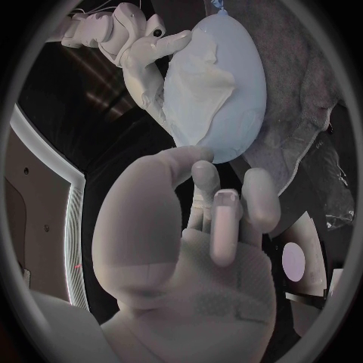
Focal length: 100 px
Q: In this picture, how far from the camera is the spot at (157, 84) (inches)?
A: 7.0 in
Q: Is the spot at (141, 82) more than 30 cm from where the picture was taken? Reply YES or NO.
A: NO
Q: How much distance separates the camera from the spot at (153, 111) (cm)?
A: 18.7 cm
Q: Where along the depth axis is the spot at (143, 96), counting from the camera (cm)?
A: 16.6 cm
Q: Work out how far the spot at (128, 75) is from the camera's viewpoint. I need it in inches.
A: 5.7 in
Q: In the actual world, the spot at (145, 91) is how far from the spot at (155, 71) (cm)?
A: 5.2 cm
